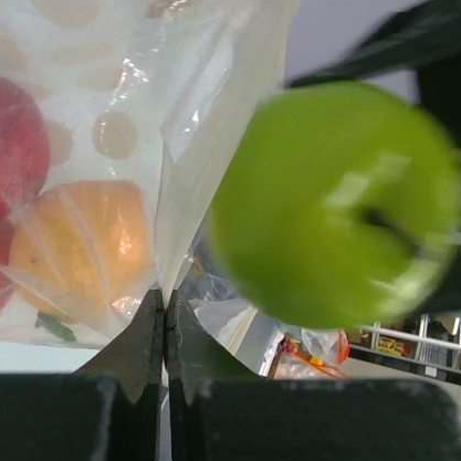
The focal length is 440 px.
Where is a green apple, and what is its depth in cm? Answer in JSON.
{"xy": [333, 201], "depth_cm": 12.3}
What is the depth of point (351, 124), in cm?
12.3
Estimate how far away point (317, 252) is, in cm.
12.8
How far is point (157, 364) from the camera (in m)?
0.091
